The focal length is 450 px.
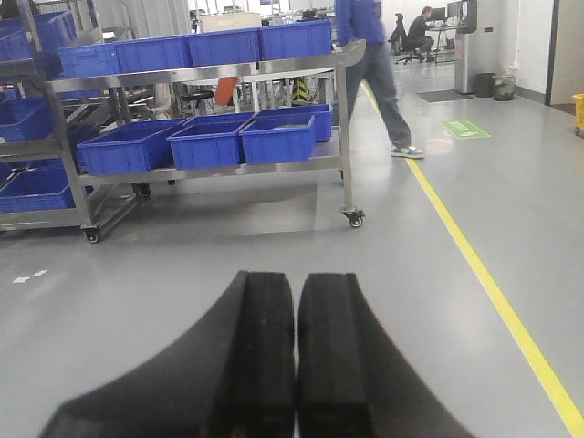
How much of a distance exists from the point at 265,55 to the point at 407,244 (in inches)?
43.64

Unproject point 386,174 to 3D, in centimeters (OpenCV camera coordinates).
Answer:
(71.1, -16.3, 304.0)

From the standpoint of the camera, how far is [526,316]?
5.102 ft

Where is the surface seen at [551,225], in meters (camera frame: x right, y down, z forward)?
(1.278, 0.127, 2.148)

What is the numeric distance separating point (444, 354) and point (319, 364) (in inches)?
59.04

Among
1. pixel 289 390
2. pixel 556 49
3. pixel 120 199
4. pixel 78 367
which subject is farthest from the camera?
pixel 556 49

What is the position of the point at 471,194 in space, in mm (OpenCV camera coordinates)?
(1083, -24, 2578)

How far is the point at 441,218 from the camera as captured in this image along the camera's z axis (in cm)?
233.0

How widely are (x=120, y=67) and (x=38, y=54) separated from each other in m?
0.378

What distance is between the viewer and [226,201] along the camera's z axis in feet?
9.427

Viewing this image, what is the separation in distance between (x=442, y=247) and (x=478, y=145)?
170.2 centimetres

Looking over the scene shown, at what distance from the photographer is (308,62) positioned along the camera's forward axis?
2074mm

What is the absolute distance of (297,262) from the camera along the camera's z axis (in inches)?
80.63

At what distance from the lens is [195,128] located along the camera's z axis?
2.571 meters

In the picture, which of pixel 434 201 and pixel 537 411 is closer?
pixel 537 411

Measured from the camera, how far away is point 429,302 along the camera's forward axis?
65.90 inches

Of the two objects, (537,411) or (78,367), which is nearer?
(537,411)

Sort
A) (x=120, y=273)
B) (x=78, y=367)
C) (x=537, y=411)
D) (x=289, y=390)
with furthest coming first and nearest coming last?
(x=120, y=273), (x=78, y=367), (x=537, y=411), (x=289, y=390)

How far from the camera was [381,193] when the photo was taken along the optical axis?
8.950ft

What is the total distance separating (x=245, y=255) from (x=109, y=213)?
1.038 metres

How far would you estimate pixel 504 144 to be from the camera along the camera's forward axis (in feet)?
11.135

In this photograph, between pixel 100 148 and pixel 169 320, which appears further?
pixel 100 148

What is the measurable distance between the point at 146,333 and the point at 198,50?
128.4cm
